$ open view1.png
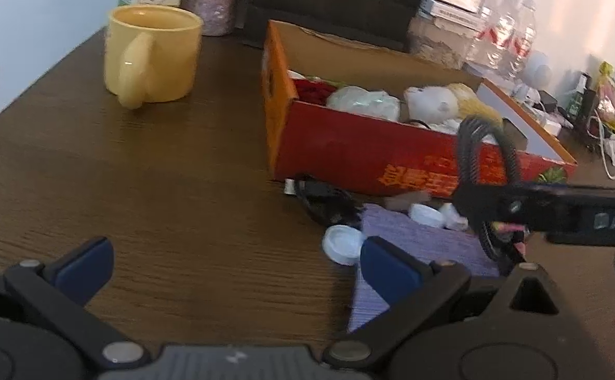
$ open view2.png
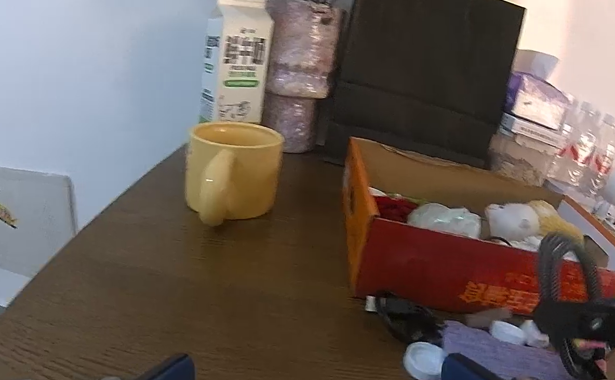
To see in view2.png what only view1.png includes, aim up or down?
down

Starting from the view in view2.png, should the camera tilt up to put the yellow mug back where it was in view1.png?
no

